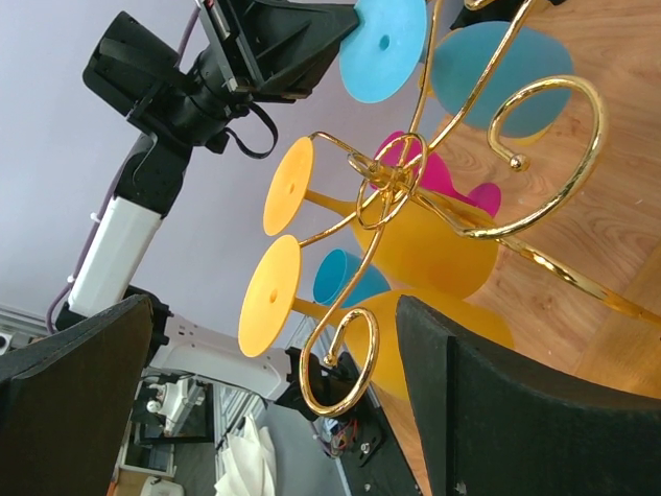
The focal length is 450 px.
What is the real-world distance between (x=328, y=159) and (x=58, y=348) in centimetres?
80.7

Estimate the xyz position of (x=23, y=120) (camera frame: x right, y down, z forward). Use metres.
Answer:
(-0.516, -0.215, 0.703)

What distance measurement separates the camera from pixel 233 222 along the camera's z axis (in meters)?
0.882

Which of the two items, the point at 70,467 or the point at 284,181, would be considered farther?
the point at 284,181

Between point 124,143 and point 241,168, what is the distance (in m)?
0.213

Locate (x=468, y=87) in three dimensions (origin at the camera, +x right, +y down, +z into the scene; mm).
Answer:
(92, -109, 310)

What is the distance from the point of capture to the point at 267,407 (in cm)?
101.5

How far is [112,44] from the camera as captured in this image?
34.9 centimetres

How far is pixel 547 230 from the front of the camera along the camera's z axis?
1.802 ft

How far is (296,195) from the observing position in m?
0.306

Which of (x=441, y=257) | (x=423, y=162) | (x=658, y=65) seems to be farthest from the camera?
(x=658, y=65)

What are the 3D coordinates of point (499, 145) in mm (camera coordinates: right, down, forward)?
(56, -34, 155)

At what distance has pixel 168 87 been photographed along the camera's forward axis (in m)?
0.382

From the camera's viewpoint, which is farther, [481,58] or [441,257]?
[441,257]

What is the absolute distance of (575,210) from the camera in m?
0.526

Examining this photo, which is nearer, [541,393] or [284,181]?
[541,393]

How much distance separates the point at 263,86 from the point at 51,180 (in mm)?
620

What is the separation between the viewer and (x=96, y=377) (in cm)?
10.2

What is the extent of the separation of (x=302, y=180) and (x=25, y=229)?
726 millimetres

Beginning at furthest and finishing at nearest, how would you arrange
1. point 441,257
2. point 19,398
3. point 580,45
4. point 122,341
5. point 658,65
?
point 580,45 > point 658,65 > point 441,257 > point 122,341 > point 19,398

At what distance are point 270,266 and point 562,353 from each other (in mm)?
351

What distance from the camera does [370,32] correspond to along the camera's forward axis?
290 millimetres

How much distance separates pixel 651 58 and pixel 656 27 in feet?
0.132
